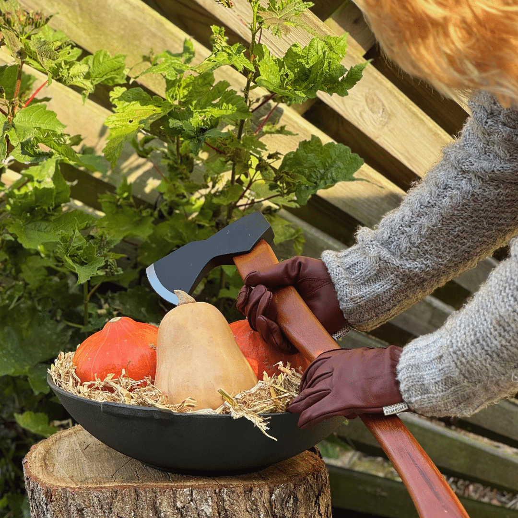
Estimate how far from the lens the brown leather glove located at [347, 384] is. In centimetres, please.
93.5 cm
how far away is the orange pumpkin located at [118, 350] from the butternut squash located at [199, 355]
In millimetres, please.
117 mm
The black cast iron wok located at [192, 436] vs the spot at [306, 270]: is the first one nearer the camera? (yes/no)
yes
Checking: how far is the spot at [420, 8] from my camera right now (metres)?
0.835 m
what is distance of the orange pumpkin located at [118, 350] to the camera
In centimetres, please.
102.6 cm
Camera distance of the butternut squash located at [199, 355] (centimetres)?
97.7 cm
